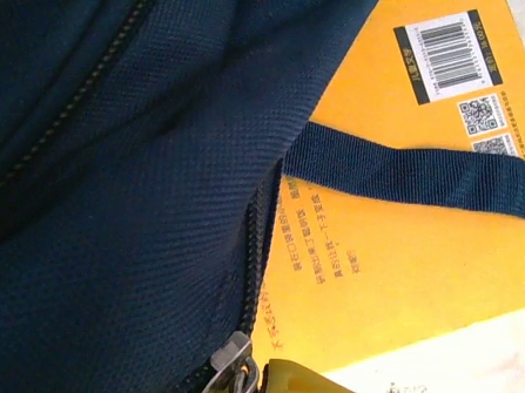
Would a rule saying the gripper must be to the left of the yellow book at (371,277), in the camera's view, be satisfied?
Yes

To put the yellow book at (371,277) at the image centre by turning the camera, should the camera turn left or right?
Right

